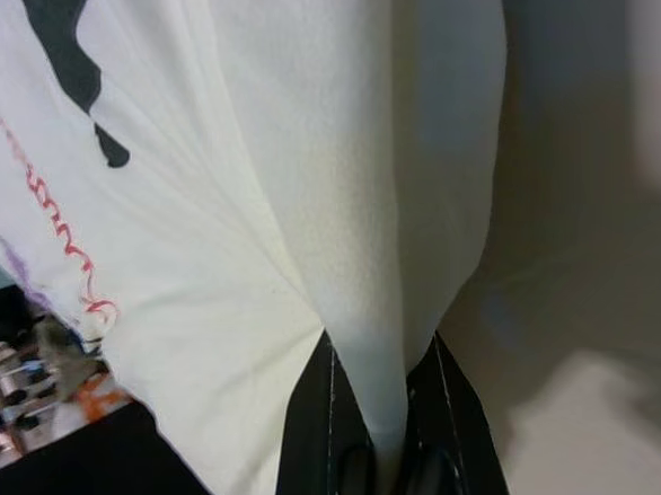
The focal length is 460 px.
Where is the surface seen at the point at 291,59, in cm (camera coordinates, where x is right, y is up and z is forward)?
(-0.5, 2.6, 6.4)

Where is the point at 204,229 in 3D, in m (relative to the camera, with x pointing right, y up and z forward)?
(-0.039, 0.005, 0.144)

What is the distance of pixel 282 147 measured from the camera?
6.6 cm

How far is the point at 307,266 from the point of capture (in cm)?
6.5

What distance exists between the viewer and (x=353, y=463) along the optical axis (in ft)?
0.22

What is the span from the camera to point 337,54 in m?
0.06

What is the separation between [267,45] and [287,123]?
0.01 m

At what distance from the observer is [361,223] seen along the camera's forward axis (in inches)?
2.45

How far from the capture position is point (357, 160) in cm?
6.1

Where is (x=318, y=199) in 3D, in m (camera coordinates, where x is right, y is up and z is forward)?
(-0.002, 0.007, 0.064)

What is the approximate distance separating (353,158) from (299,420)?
0.131ft

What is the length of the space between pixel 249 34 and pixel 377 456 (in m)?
0.06

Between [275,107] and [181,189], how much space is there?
0.268ft

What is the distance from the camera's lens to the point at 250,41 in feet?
0.22

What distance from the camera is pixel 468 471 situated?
63mm

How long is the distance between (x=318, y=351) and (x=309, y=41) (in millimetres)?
50

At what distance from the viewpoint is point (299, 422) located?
7.0 centimetres

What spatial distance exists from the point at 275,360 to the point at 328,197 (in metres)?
0.07
